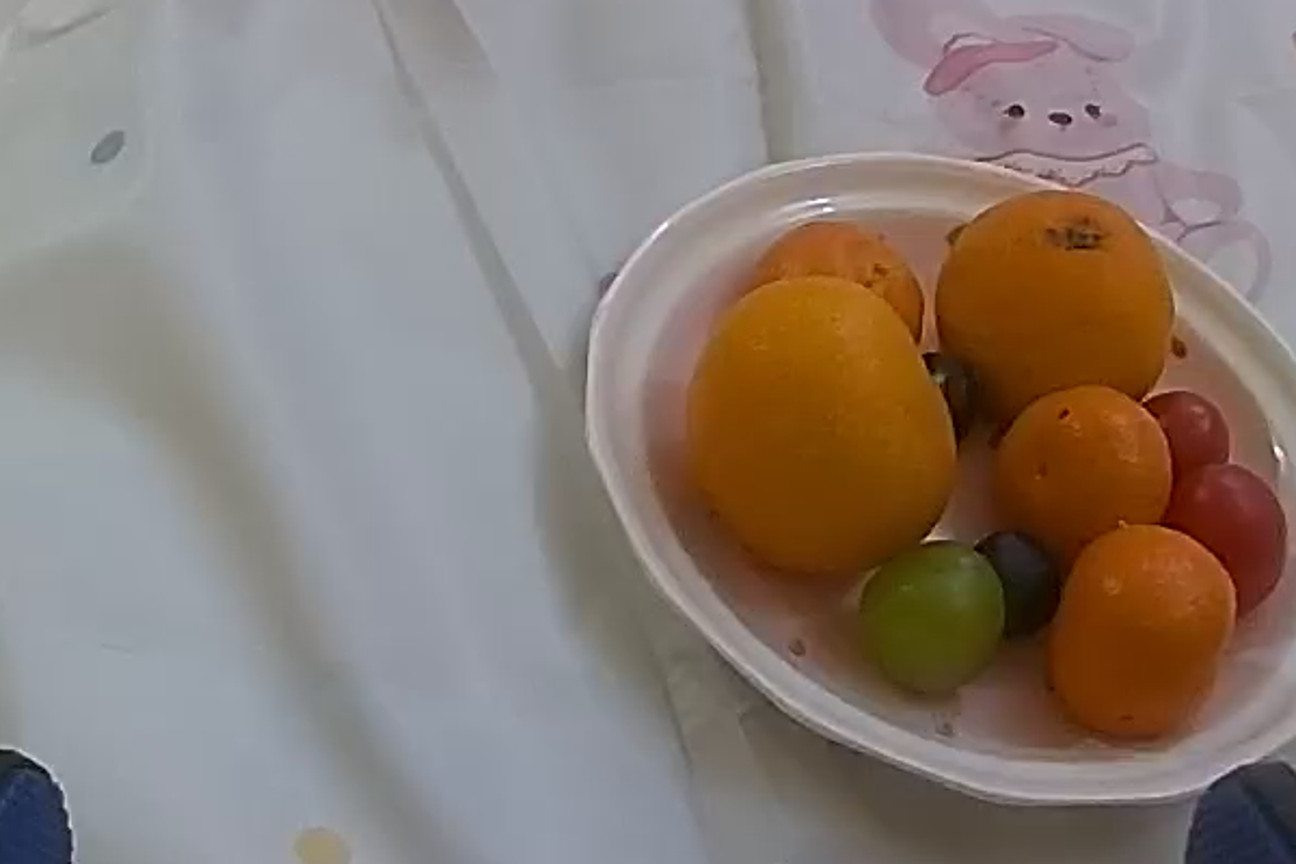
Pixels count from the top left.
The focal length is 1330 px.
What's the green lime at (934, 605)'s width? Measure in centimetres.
About 3.0 cm, judging by the image.
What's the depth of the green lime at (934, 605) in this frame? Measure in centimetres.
Maybe 26.5 cm.
